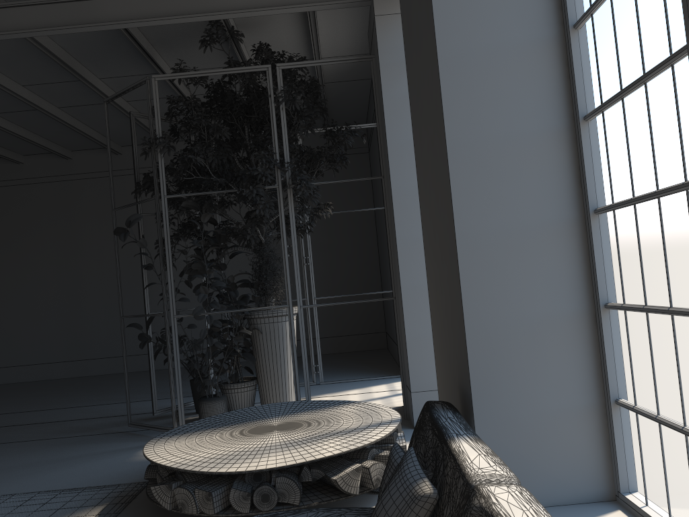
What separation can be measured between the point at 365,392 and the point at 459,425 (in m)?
4.87

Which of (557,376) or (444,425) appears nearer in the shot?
(444,425)

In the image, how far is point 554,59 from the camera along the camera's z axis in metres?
2.47

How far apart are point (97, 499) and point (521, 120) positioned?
3.59 metres

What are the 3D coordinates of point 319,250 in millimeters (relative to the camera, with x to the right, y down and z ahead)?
(-469, -161, 11403)

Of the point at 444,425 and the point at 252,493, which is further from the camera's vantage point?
the point at 252,493

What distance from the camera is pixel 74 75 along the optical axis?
7397mm

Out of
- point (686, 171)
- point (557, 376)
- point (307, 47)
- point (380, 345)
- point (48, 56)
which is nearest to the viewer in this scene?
point (686, 171)

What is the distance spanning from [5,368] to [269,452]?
9979mm

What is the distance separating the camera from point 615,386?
93.0 inches

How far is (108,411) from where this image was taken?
731 cm

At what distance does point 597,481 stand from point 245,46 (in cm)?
650

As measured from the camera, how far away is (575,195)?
2.45 meters

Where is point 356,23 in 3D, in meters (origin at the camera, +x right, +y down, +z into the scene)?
(0.14, -2.76, 7.01)

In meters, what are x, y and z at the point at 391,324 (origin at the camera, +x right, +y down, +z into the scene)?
(0.76, 1.06, 9.58)

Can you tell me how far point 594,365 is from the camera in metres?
2.42

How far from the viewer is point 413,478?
2026mm

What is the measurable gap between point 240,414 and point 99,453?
1.63 m

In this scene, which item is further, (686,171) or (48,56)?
(48,56)

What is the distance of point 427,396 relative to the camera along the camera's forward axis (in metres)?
5.10

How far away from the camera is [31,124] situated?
9641 millimetres

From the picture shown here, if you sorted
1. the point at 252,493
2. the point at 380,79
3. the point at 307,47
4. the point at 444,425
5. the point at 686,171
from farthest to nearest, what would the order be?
the point at 307,47, the point at 380,79, the point at 252,493, the point at 444,425, the point at 686,171

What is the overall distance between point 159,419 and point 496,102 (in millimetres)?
5416
